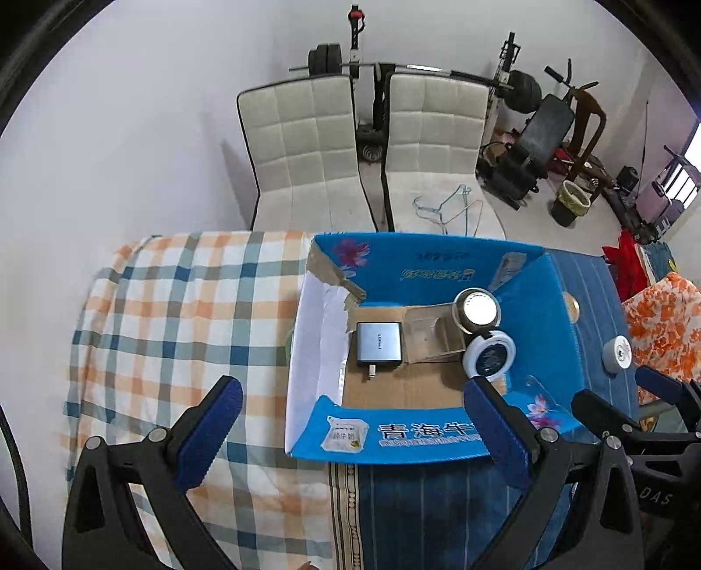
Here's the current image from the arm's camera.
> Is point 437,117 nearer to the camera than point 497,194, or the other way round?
Point 437,117
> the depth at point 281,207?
93.1 centimeters
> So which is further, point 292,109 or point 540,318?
Point 292,109
